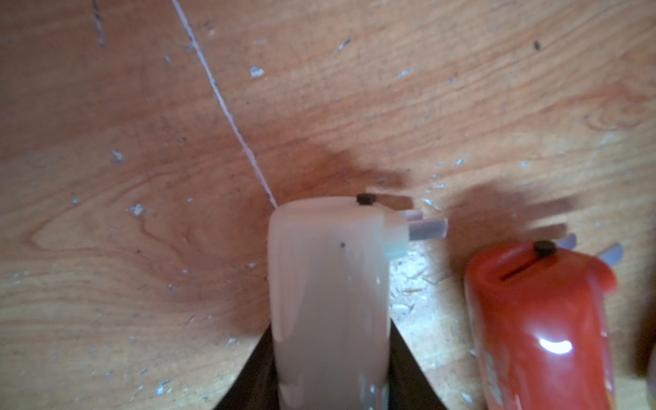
Q: Can you tell how far pixel (538, 300) is from the camera? Answer in a sentence.
A: Pixel (538, 300) appears at a camera distance of 7.1cm.
Q: I want to know how far pixel (353, 50) is from the camera. Answer in a sentence.
A: From where the picture was taken, pixel (353, 50) is about 7.6cm away.
Q: Give me the range from the camera to pixel (570, 86). Answer in a sentence.
A: Pixel (570, 86) has a depth from the camera of 8.3cm.
Q: Distance of pixel (412, 31) from the lens? Answer in a sentence.
A: Pixel (412, 31) appears at a camera distance of 7.6cm.
Q: What is the depth value of pixel (595, 110)? Answer in a sentence.
A: The estimated depth of pixel (595, 110) from the camera is 8.5cm.
